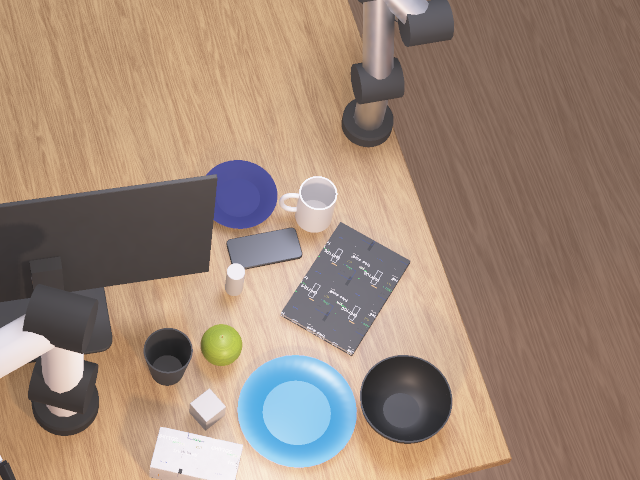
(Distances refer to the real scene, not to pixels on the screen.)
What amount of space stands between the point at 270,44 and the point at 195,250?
65.8cm

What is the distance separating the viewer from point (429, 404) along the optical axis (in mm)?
3280

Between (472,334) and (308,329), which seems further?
(472,334)

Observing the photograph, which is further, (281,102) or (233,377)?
(281,102)

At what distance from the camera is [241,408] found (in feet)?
10.616

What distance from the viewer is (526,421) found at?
4.198 metres

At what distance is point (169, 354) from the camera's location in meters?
3.278

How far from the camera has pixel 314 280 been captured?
3372 millimetres

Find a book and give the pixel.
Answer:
(345, 288)

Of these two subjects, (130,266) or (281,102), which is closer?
(130,266)

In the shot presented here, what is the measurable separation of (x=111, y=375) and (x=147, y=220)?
1.322 ft

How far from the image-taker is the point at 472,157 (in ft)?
14.819

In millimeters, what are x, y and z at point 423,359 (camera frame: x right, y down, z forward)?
(198, 228, 3258)

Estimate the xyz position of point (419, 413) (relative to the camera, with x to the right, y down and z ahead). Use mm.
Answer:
(191, 333, 3278)

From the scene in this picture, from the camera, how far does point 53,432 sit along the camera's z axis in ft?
10.431

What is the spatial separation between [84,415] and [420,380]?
2.113ft

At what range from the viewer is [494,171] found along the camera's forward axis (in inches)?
177.35

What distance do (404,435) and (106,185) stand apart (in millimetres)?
785

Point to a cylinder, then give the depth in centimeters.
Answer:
(234, 279), 328.6 centimeters
